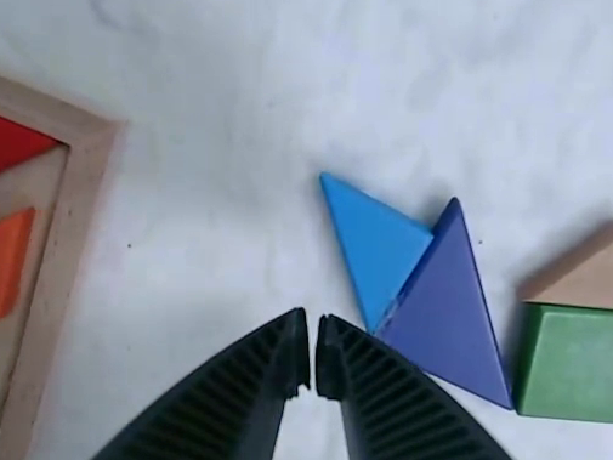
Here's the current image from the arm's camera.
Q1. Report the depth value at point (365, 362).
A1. Maybe 10.9 cm.

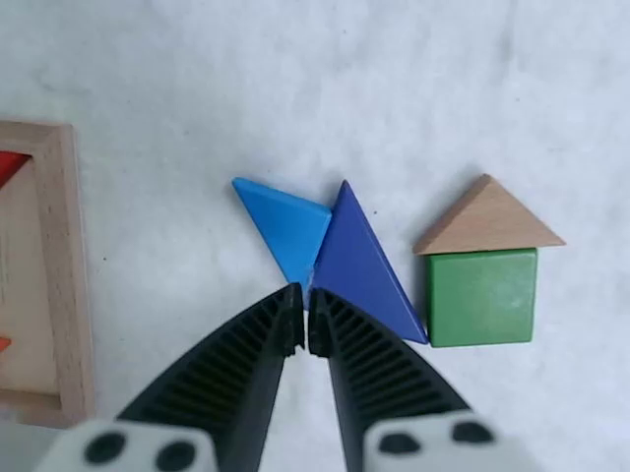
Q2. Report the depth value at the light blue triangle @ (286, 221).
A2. Maybe 14.3 cm.

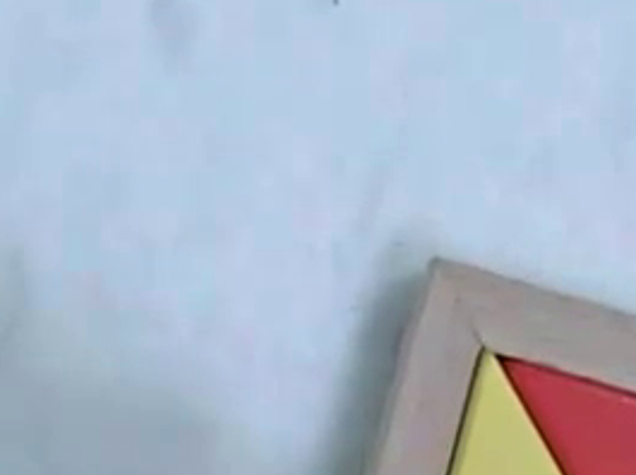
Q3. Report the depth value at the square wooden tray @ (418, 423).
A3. Maybe 13.6 cm.

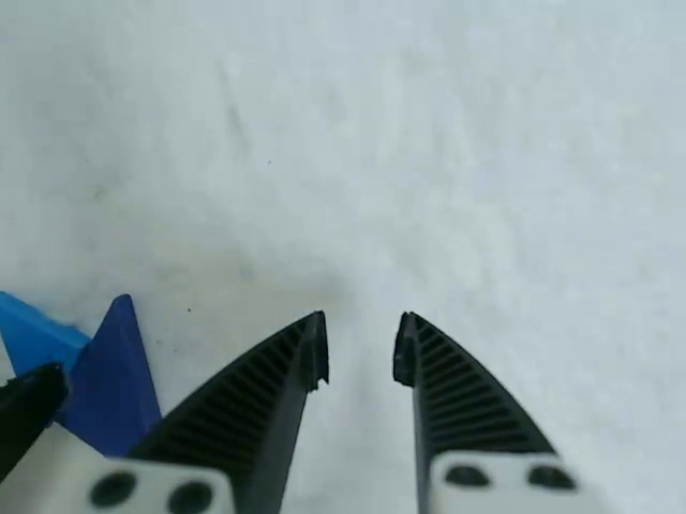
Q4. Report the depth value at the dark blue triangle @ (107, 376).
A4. Maybe 15.4 cm.

